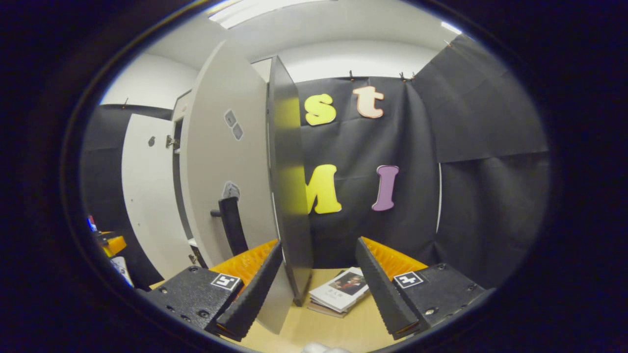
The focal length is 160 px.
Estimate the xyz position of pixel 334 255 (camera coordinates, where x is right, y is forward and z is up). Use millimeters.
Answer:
(129, 903, -552)

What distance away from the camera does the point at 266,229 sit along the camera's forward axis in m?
0.31

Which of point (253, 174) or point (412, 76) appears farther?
point (412, 76)

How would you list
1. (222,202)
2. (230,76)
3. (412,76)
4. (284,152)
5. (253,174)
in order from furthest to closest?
(412,76) > (284,152) > (253,174) > (230,76) > (222,202)

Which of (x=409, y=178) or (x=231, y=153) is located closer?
(x=231, y=153)

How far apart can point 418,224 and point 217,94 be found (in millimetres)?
1085

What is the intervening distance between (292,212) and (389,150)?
65.5 cm

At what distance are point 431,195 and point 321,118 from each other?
33.13 inches

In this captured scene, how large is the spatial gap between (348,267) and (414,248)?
472 millimetres

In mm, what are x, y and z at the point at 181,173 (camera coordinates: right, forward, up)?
(-149, 128, 9)

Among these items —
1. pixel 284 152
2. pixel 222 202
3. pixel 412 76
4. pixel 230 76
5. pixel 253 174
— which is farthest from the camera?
pixel 412 76

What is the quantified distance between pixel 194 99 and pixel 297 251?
515 mm

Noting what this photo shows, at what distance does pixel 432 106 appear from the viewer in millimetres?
620

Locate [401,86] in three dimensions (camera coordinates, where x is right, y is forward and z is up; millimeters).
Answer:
(568, 735, 698)

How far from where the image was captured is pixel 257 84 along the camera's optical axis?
0.958ft

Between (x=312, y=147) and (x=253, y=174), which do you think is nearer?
(x=253, y=174)

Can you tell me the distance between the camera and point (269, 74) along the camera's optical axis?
1.147 feet

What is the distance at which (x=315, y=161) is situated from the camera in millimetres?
889

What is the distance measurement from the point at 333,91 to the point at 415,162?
2.303 ft

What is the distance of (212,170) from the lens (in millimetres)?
174

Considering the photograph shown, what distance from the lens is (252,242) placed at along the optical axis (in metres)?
0.25

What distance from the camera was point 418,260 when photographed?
0.78 m

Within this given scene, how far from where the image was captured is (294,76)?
0.90 m
